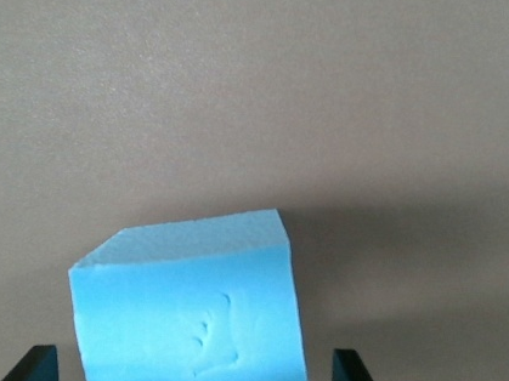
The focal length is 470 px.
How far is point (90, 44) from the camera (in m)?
0.18
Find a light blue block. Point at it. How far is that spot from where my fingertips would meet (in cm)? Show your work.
Where the fingertips would meet: pixel (199, 358), depth ≈ 16.4 cm
Light blue block: pixel (192, 362), depth ≈ 11.5 cm
Ahead = object depth - fingertip depth = 11.5 - 16.4 = -4.9 cm
Right of the fingertips ≈ 0.2 cm
Down from the fingertips ≈ -1.7 cm
Total distance = sqrt(ahead^2 + right^2 + down^2) = sqrt((-4.9)^2 + 0.2^2 + (-1.7)^2) = 5.2 cm
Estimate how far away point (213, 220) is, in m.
0.17
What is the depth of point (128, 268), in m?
0.12
